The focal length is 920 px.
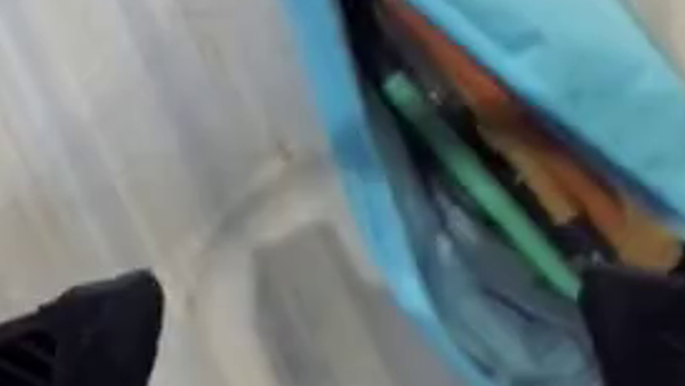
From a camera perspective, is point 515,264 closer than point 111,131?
Yes

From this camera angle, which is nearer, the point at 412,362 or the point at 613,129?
the point at 613,129

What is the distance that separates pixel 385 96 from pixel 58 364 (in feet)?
0.611

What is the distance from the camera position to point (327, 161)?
36.9cm

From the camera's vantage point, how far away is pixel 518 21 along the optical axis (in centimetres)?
26.8

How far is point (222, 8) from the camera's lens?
367 mm

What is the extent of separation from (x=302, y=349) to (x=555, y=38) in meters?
0.175

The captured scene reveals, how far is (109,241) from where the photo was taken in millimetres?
388

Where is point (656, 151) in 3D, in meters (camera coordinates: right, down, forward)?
(0.094, -0.012, 0.272)

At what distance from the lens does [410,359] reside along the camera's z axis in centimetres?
37.5

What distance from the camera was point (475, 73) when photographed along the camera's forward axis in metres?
0.312

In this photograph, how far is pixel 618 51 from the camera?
11.11 inches

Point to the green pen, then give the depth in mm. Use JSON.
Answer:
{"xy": [462, 181], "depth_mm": 323}

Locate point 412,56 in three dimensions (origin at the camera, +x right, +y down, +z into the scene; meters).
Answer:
(0.024, -0.047, 0.317)

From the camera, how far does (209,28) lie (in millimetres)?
368

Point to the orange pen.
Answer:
(558,166)

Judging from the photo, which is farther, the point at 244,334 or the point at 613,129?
the point at 244,334

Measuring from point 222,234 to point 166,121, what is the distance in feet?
0.168

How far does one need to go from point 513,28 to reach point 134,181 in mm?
184
